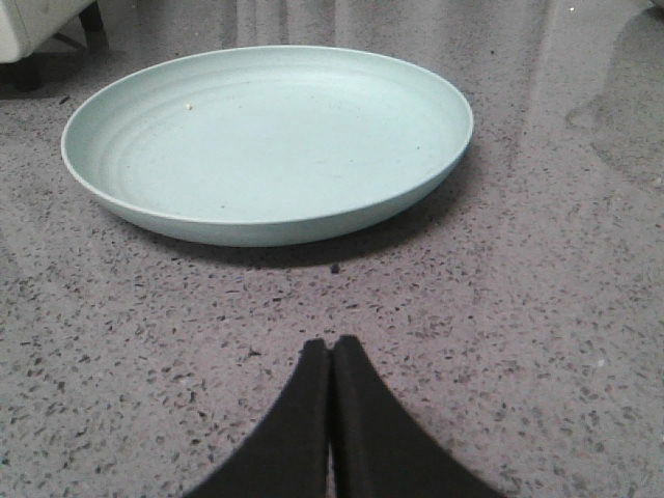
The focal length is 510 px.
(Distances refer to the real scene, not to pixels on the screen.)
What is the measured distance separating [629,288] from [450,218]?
7.5cm

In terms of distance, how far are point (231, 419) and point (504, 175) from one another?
0.181 meters

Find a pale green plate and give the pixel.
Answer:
(157, 209)

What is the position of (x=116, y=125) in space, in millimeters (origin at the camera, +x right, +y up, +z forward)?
(-120, 62, 280)

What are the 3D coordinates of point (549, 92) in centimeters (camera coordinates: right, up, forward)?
(14.3, 9.8, 34.4)

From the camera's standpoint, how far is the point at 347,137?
0.935ft

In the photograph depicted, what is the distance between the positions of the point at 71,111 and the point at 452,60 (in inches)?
10.85

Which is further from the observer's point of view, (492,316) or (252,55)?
(252,55)

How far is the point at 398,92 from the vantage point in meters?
0.310

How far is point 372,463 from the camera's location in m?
0.068

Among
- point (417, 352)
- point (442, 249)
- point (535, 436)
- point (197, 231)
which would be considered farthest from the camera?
point (442, 249)

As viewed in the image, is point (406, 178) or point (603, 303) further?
point (406, 178)

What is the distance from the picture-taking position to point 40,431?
0.148m

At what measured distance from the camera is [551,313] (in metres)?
0.183

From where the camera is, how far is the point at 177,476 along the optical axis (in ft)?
0.451

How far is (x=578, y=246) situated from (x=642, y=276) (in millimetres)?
26

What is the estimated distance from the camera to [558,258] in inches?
8.16

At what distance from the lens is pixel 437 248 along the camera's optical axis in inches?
8.41
